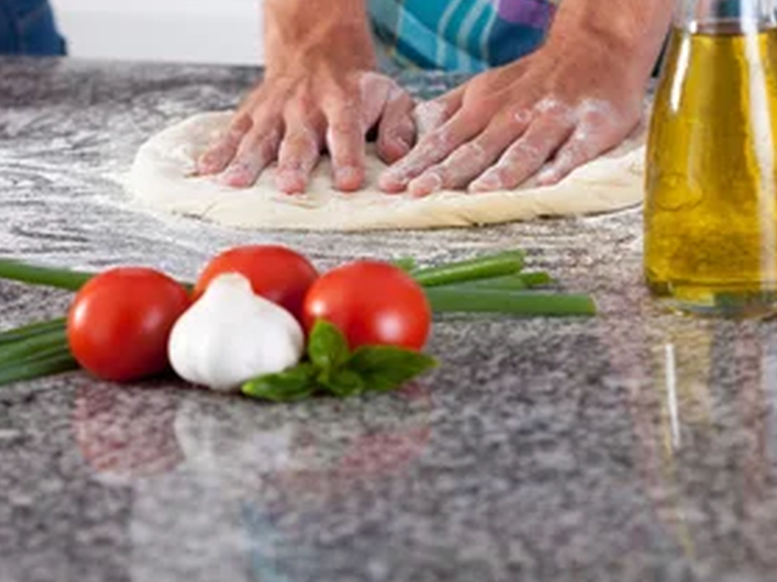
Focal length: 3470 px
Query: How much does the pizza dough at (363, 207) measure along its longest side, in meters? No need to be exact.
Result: Approximately 0.28 m.
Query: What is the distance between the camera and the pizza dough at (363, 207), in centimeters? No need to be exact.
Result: Approximately 187 cm.
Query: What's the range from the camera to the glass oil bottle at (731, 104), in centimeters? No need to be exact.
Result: Approximately 165 cm.
